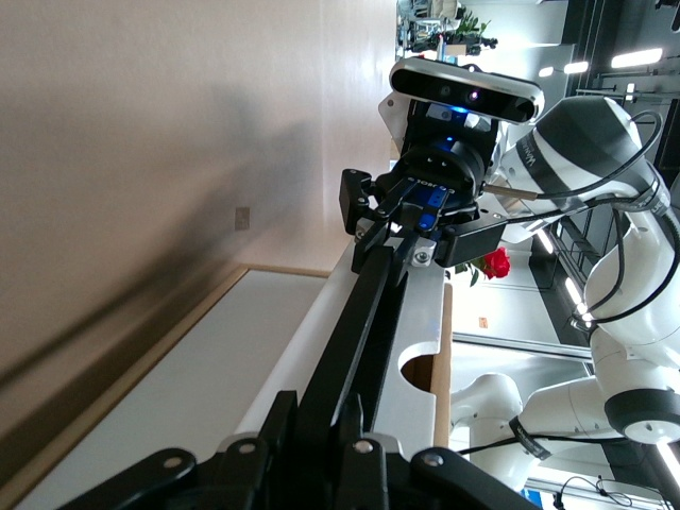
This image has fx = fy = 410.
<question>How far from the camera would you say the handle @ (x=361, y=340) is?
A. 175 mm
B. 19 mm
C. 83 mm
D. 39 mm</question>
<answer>A.</answer>
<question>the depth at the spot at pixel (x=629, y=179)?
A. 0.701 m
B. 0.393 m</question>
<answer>B.</answer>
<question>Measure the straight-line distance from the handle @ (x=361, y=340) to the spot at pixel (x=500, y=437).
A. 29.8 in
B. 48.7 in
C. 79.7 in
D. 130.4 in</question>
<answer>A.</answer>
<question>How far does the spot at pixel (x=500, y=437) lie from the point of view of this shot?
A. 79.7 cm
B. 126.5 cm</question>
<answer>A.</answer>
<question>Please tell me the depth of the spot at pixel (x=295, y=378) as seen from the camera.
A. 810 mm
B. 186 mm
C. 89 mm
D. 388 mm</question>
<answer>B.</answer>
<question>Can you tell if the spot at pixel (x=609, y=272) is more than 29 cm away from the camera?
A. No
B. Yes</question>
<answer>B.</answer>
